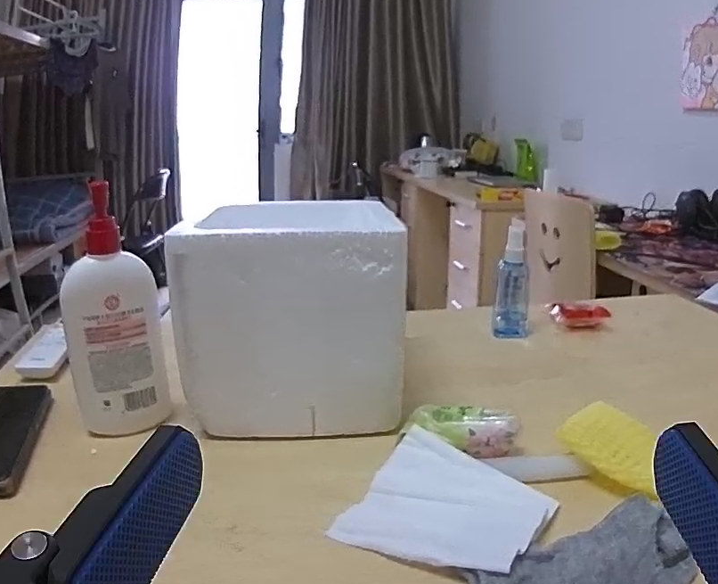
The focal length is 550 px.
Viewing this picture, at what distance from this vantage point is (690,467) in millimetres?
84

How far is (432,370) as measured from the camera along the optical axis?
536 mm

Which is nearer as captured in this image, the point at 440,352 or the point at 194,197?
the point at 440,352

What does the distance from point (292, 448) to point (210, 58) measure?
3.764 m

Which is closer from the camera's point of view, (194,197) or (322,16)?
(322,16)

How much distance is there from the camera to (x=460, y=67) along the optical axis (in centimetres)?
354.4

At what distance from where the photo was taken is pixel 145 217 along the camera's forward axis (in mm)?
3113

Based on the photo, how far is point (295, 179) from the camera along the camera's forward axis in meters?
3.752

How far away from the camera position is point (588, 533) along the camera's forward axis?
27.8 cm

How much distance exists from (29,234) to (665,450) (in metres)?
3.159

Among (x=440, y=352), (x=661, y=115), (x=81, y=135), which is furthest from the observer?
(x=81, y=135)

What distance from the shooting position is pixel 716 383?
469mm

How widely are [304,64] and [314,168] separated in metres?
0.723

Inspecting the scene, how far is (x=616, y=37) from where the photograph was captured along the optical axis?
5.753ft

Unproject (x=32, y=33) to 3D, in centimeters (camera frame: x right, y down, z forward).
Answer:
(-175.2, -129.5, 226.0)

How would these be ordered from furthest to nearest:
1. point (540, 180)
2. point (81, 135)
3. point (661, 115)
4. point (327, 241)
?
1. point (81, 135)
2. point (540, 180)
3. point (661, 115)
4. point (327, 241)

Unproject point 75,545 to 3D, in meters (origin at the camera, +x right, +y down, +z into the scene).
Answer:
(-0.045, 0.039, 0.071)

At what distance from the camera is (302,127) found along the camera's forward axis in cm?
361.5

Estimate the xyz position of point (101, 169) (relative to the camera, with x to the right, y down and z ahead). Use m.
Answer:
(-1.777, -0.802, 3.400)

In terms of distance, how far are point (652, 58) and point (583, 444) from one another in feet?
5.680

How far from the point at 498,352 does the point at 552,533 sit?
0.961ft

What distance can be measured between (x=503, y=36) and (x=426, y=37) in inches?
34.63

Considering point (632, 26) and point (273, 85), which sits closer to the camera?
point (632, 26)
